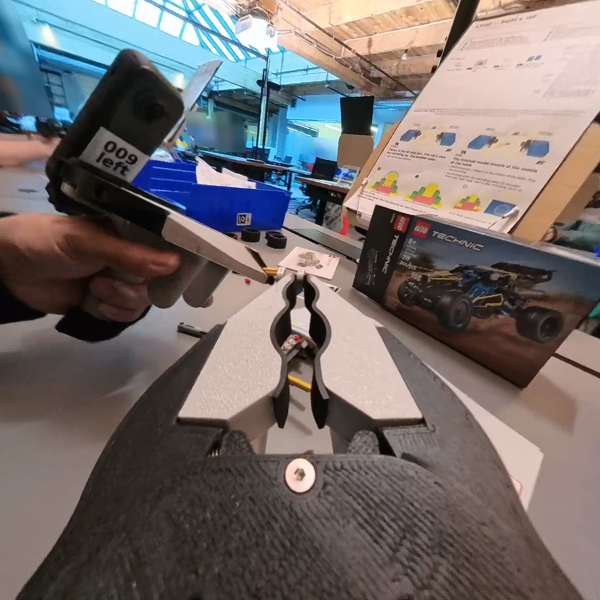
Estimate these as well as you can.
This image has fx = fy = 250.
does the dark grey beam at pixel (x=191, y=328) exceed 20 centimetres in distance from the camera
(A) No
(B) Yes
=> (B)
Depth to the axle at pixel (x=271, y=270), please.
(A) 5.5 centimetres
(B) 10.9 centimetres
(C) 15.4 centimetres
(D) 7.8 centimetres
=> (C)
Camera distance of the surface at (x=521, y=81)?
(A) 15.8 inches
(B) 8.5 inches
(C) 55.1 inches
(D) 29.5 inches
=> (A)
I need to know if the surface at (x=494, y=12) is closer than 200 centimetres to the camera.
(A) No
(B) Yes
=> (A)
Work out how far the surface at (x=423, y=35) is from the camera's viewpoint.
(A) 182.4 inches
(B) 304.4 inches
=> (A)
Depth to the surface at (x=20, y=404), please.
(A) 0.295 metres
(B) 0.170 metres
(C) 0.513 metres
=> (B)
